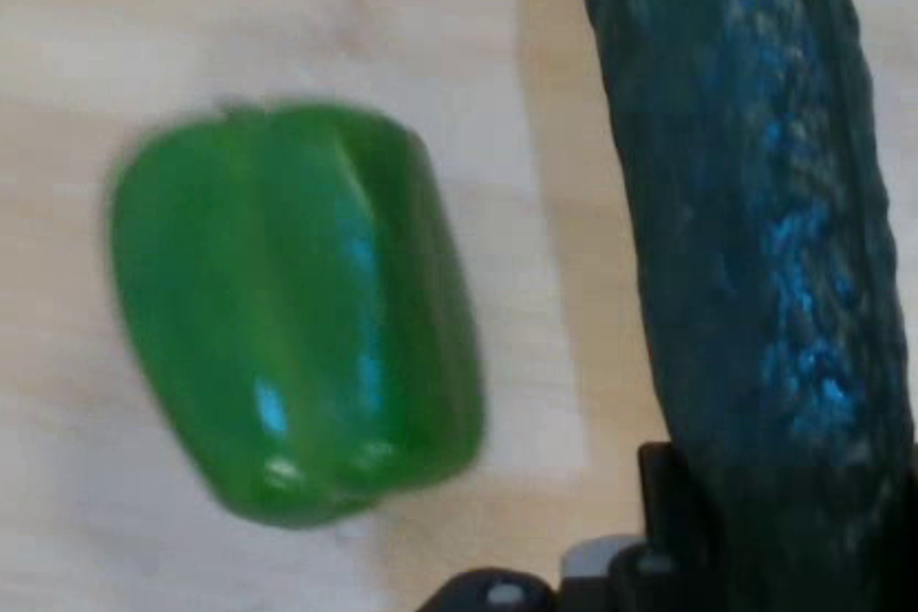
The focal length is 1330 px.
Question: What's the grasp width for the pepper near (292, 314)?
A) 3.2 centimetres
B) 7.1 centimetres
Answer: B) 7.1 centimetres

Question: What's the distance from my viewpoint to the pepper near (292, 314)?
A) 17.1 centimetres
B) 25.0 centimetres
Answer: B) 25.0 centimetres

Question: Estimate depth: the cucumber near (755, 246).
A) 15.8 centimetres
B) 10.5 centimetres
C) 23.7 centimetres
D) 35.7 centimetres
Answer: A) 15.8 centimetres

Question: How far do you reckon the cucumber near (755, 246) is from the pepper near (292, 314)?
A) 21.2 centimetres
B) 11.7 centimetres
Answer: B) 11.7 centimetres

